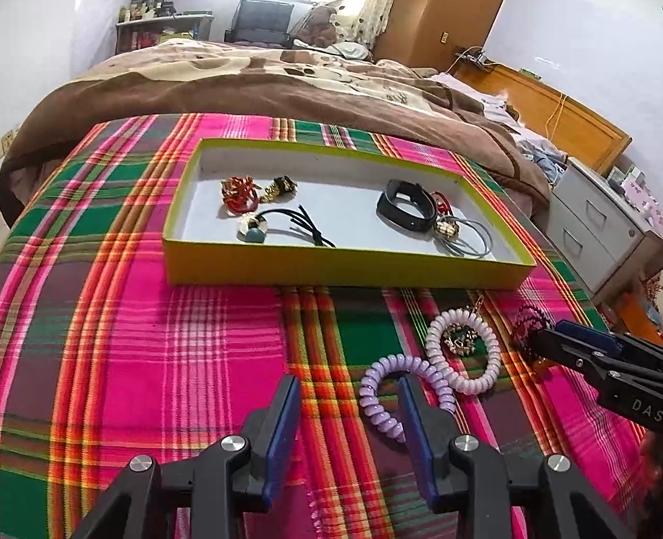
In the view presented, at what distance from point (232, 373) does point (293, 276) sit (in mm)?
68

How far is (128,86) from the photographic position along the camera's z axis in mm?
566

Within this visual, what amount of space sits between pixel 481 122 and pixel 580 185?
0.515 meters

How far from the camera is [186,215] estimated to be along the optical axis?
0.713 feet

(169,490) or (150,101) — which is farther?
(150,101)

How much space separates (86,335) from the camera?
0.133m

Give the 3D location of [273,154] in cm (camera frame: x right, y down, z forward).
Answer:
(-5.4, -10.7, 27.8)

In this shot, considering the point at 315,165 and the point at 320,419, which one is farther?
the point at 315,165

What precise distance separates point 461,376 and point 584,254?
3.368 feet

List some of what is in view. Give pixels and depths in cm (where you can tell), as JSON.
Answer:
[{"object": "plaid-covered table", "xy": [150, 353], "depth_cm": 13.9}, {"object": "yellow-green tray", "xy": [346, 268], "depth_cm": 18.9}, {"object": "black band", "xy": [403, 206]}, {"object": "purple spiral hair tie", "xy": [390, 394]}, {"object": "dark bead bracelet", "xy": [529, 322]}, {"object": "brown blanket", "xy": [253, 80], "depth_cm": 73.3}]

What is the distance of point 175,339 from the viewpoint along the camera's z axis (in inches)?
5.84

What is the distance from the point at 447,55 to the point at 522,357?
244.5cm

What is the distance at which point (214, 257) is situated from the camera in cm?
16.3

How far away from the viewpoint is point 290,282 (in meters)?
0.190

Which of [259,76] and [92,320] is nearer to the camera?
[92,320]

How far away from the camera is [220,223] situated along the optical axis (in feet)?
0.719

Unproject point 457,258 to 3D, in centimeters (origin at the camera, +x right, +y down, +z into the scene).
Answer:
(8.4, -0.8, 20.1)

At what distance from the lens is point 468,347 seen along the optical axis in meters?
0.187
